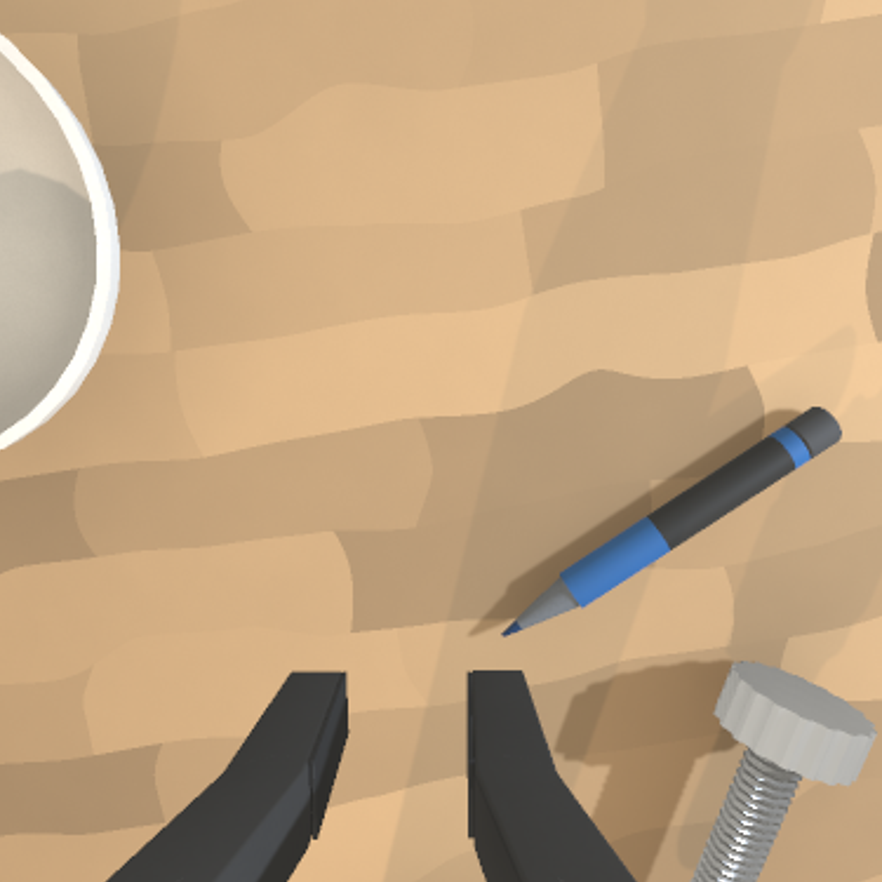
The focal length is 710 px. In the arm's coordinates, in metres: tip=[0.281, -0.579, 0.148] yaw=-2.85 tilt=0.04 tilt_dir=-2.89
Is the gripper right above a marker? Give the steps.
Marker: at (685, 516)
Going straight down, the gripper lands at: (417, 561)
Error right in the picture: about 0.073 m
Error up in the picture: about 0.015 m
Picture right, in the arm's axes = (cos(yaw), sin(yaw)) = (cos(-2.85), sin(-2.85)) = (-0.958, -0.287)
Picture up, in the arm's axes = (-sin(yaw), cos(yaw)) = (0.287, -0.958)
Move = error right * picture right + error up * picture up = 0.073 * (-0.958, -0.287) + 0.015 * (0.287, -0.958) = (-0.066, -0.035) m
Target = tip + move = (0.281, -0.579) + (-0.066, -0.035) = (0.215, -0.614) m
Distance to move = sqrt((-0.066)^2 + (-0.035)^2) = 0.075 m
Lined up (within 0.02 m)? 0.075 >= 0.02, so no
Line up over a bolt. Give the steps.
Bolt: at (763, 791)
Going straight down, the gripper lands at: (417, 561)
Error right in the picture: about 0.094 m
Error up in the picture: about -0.060 m
Picture right, in the arm's axes = (cos(yaw), sin(yaw)) = (cos(-2.85), sin(-2.85)) = (-0.958, -0.287)
Picture up, in the arm's axes = (-sin(yaw), cos(yaw)) = (0.287, -0.958)
Move = error right * picture right + error up * picture up = 0.094 * (-0.958, -0.287) + (-0.060) * (0.287, -0.958) = (-0.107, 0.031) m
Target = tip + move = (0.281, -0.579) + (-0.107, 0.031) = (0.174, -0.548) m
Distance to move = sqrt((-0.107)^2 + 0.031^2) = 0.111 m
Lined up to begin with (within 0.02 m)? 0.111 >= 0.02, so no
